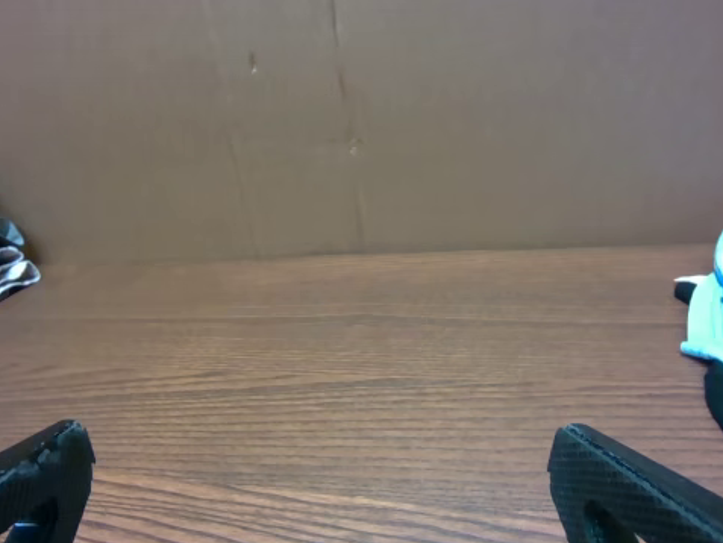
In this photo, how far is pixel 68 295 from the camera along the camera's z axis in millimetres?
622

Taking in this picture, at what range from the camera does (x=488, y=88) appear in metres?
0.545

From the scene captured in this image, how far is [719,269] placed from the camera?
0.474 m

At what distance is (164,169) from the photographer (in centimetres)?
62.5

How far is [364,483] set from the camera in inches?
12.49

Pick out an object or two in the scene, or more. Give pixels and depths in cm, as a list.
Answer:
- brown cardboard wall (325, 120): 57.8 cm

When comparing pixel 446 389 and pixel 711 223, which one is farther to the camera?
pixel 711 223

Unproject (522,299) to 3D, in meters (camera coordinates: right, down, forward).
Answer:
(0.159, 0.028, 0.506)

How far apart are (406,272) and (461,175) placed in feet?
0.432

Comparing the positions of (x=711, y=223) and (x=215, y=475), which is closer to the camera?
(x=215, y=475)

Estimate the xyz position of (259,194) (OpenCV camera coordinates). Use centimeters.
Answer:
(-13.2, -9.9, 62.9)

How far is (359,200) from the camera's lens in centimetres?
62.3

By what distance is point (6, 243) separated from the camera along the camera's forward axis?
2.135 feet

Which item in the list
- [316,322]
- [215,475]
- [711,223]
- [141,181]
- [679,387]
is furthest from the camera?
[141,181]

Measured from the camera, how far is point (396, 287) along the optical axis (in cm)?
55.4

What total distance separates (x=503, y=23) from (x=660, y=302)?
314 mm

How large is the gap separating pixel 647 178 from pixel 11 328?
756 mm

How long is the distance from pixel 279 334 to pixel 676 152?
1.532 feet
